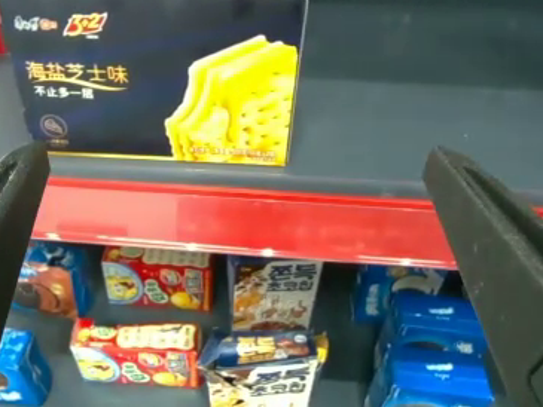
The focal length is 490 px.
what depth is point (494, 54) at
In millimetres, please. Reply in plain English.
The range from the camera to point (494, 54) is 460 millimetres.
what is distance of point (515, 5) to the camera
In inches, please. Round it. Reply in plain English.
Point (515, 5) lies at roughly 22 inches from the camera.
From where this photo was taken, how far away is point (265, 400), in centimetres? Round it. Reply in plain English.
The camera sees point (265, 400) at a depth of 56 centimetres.
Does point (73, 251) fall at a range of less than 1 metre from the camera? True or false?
True
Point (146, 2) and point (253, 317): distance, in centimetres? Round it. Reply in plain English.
As the crow flies, point (146, 2) to point (253, 317) is 49 centimetres.
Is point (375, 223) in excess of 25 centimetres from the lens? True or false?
True
